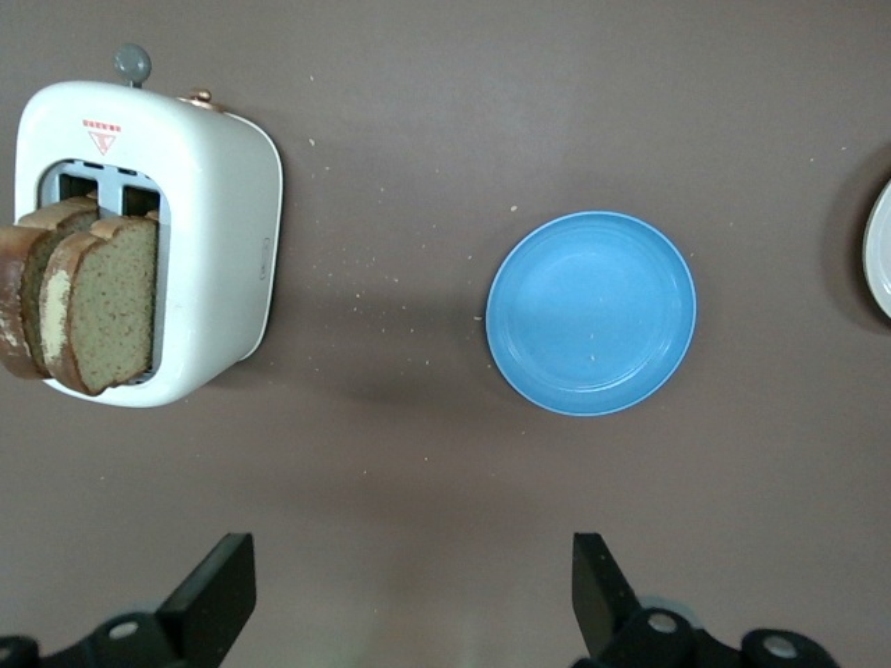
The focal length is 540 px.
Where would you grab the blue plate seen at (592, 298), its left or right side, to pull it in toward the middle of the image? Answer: left
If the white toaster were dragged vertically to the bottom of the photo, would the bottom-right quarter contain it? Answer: no
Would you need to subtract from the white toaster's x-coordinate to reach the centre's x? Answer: no
